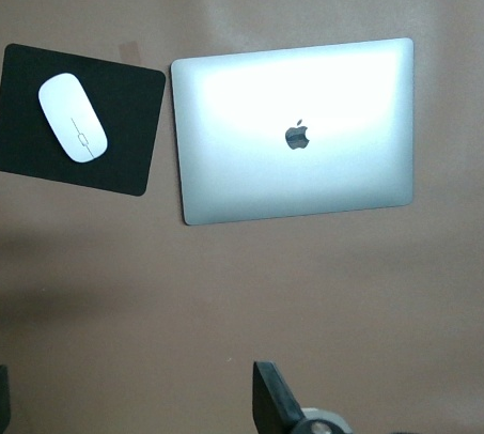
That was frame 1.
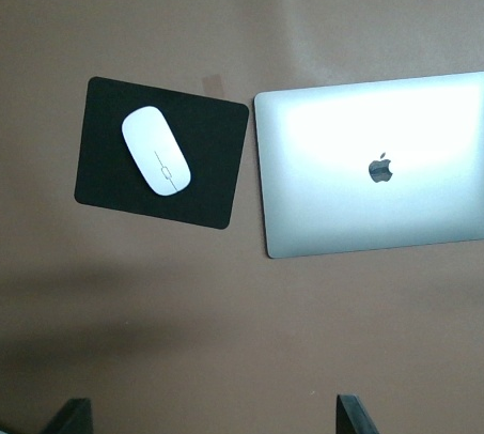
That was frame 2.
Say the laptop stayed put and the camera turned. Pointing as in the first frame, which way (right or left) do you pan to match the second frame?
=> left
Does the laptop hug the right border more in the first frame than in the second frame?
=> no
